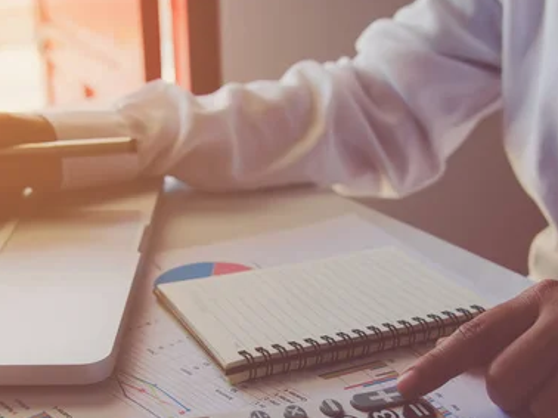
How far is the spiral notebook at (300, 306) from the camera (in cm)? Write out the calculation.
Edge pixels: (193, 337), (472, 290)
Actual size ≈ 17.6 cm
Apparent size = √((472 − 193)² + (337 − 290)²) = 283 px
Focal length ≈ 720 px
Depth = focal length × actual size / apparent size = 720 × 17.6 / 283 = 44.8 cm
